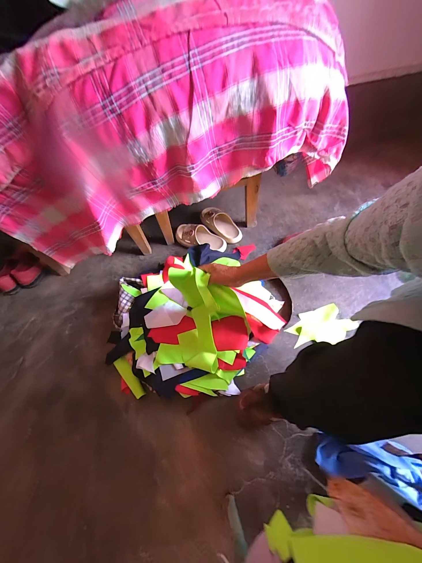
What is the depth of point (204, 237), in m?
0.89
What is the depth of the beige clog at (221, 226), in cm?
95.6
